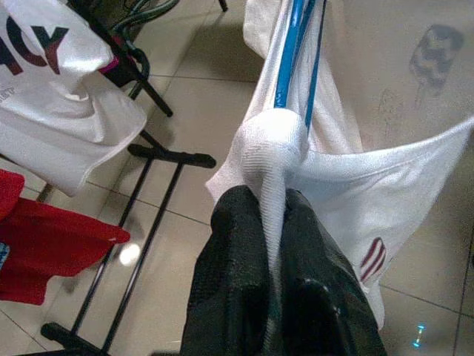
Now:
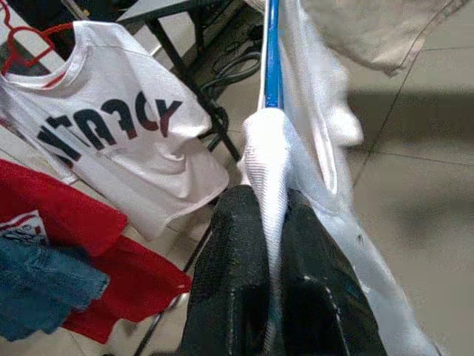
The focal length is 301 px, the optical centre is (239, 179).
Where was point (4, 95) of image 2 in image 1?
out of view
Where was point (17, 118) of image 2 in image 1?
out of view
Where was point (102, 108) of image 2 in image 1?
out of view
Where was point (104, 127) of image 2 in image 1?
out of view
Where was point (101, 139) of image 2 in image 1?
out of view
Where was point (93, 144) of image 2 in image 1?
out of view
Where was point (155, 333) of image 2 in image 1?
[99, 287]
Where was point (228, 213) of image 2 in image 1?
on the gripper
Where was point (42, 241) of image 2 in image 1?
out of view
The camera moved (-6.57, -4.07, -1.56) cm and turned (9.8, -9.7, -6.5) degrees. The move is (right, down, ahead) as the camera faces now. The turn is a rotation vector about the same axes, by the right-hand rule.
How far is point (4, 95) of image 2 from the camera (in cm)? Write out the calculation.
Match in image 1: out of view, so can't triangulate
Depth ≈ 60.4 cm
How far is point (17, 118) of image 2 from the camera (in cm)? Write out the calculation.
Match in image 1: out of view, so can't triangulate
Depth ≈ 63.6 cm
